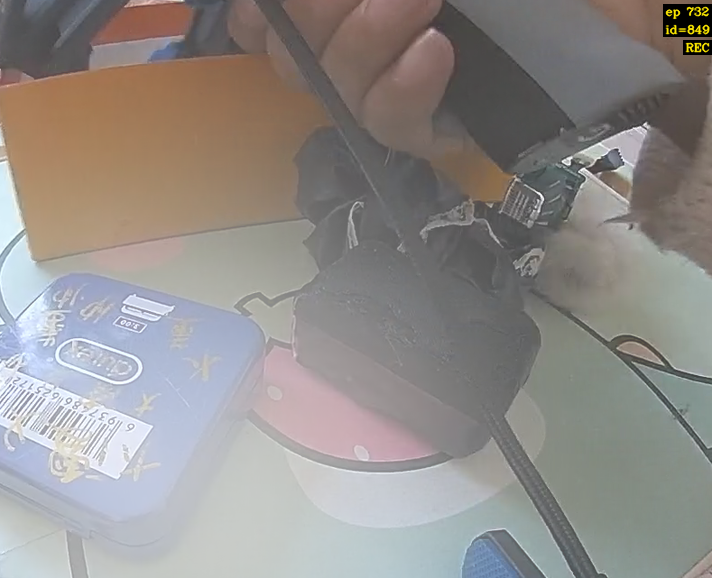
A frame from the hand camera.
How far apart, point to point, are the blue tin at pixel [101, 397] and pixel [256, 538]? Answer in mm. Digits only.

51

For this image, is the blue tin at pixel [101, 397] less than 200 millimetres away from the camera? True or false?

True.

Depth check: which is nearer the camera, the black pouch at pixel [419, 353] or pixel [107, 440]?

pixel [107, 440]

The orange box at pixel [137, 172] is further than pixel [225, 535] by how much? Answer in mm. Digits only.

68

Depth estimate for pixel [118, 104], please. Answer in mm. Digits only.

165

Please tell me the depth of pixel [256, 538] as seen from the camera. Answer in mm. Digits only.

120

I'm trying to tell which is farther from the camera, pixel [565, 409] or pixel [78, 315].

pixel [565, 409]

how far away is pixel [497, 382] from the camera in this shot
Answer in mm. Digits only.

145

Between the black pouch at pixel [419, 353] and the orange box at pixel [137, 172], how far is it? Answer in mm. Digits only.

118

